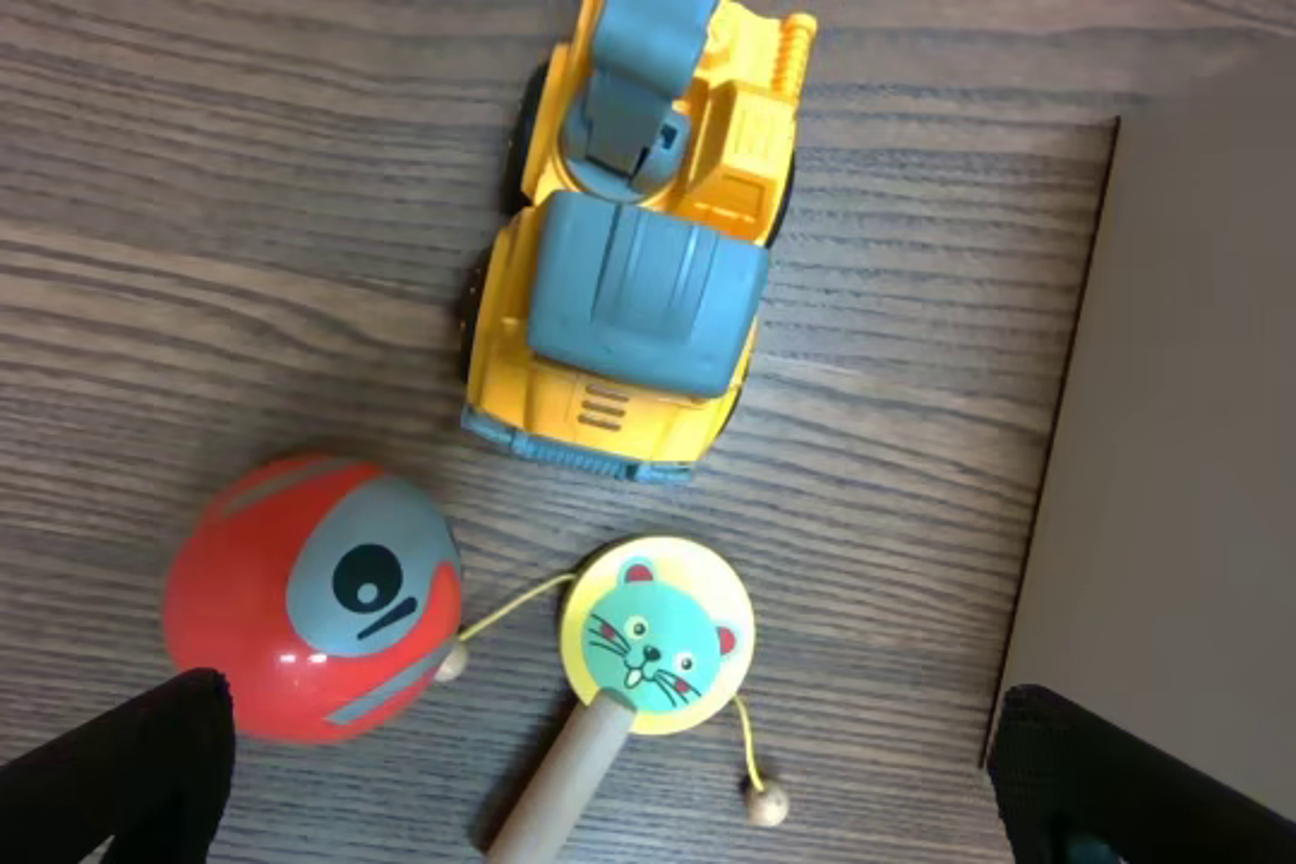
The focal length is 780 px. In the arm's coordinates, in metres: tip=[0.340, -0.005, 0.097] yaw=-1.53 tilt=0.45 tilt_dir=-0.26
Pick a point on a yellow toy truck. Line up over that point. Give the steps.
Yellow toy truck: at (618, 284)
Spot straight below the gripper: (555, 551)
Gap right in the image ≈ 0.006 m
Gap up in the image ≈ 0.059 m
Image right, in the arm's axes = (cos(yaw), sin(yaw)) = (cos(-1.53), sin(-1.53)) = (0.041, -0.999)
Image up, in the arm's axes = (-sin(yaw), cos(yaw)) = (0.999, 0.041)
Move = gap right * image right + gap up * image up = 0.006 * (0.041, -0.999) + 0.059 * (0.999, 0.041) = (0.059, -0.004) m
Goal = tip + move = (0.340, -0.005) + (0.059, -0.004) = (0.399, -0.009) m
Length of the move = sqrt(0.059^2 + (-0.004)^2) = 0.059 m
Lined up before moving (within 0.02 m)? 0.059 >= 0.02, so no
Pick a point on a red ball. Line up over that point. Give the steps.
Red ball: at (313, 584)
Spot straight below the gripper: (555, 551)
Gap right in the image ≈ -0.047 m
Gap up in the image ≈ 0.005 m (measured in the arm's xy plane; from this camera angle, the point appears below the landing spot)
Image right, in the arm's axes = (cos(yaw), sin(yaw)) = (cos(-1.53), sin(-1.53)) = (0.041, -0.999)
Image up, in the arm's axes = (-sin(yaw), cos(yaw)) = (0.999, 0.041)
Move = gap right * image right + gap up * image up = -0.047 * (0.041, -0.999) + 0.005 * (0.999, 0.041) = (0.003, 0.047) m
Goal = tip + move = (0.340, -0.005) + (0.003, 0.047) = (0.343, 0.042) m
Length of the move = sqrt(0.003^2 + 0.047^2) = 0.047 m
Lined up before moving (within 0.02 m)? 0.047 >= 0.02, so no
